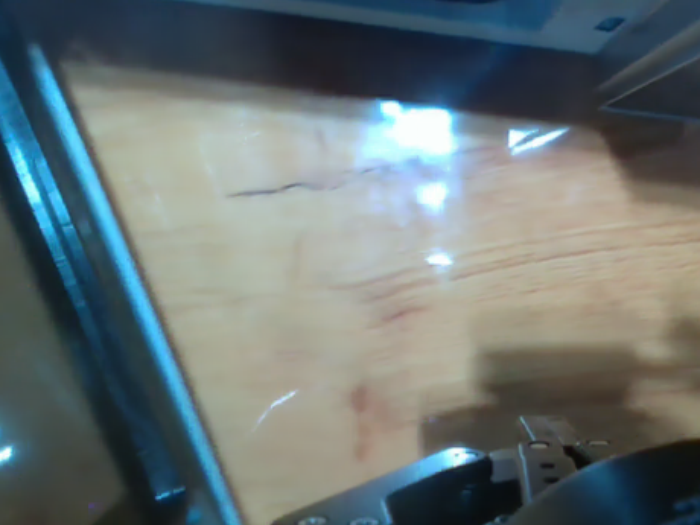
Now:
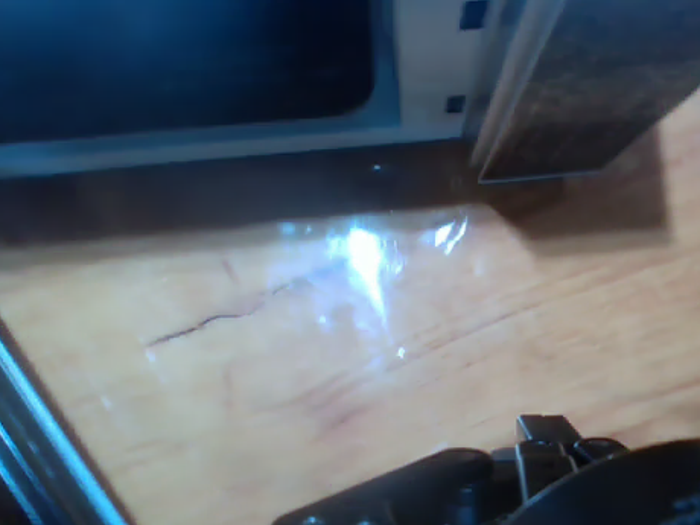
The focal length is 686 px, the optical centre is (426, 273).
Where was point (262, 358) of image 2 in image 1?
[335, 235]
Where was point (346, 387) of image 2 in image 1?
[410, 283]
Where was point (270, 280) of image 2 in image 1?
[358, 160]
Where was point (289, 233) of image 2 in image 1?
[392, 115]
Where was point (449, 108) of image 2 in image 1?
[600, 26]
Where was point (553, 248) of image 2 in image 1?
[651, 193]
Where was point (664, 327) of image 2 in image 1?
out of view
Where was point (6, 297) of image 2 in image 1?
[96, 114]
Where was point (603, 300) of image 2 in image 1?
[686, 259]
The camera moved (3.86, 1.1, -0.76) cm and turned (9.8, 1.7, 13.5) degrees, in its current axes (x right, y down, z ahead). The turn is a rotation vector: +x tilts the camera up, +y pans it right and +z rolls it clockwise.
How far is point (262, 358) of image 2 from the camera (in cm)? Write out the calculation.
In image 1: (335, 235)
Lens distortion: small
Without the rotation = (335, 235) rotated by (-9.8, -1.7, -13.5) degrees = (321, 377)
Disparity in x = 321 - 262 = 59 px
Pixels from centre = 321 - 426 = -105 px
Depth = (focal length * move right - pixels from centre * move ahead) / disparity = (686 * 3.86 - (-105) * (-0.76)) / 59 = (2647.96 - 79.8) / 59 = 2568.16 / 59 = 43.5 cm
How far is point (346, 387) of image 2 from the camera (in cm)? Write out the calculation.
In image 1: (410, 283)
Lens distortion: small
Without the rotation = (410, 283) rotated by (-9.8, -1.7, -13.5) degrees = (406, 407)
Disparity in x = 406 - 346 = 60 px
Pixels from centre = 406 - 426 = -20 px
Depth = (focal length * move right - pixels from centre * move ahead) / disparity = (686 * 3.86 - (-20) * (-0.76)) / 60 = (2647.96 - 15.2) / 60 = 2632.76 / 60 = 43.9 cm
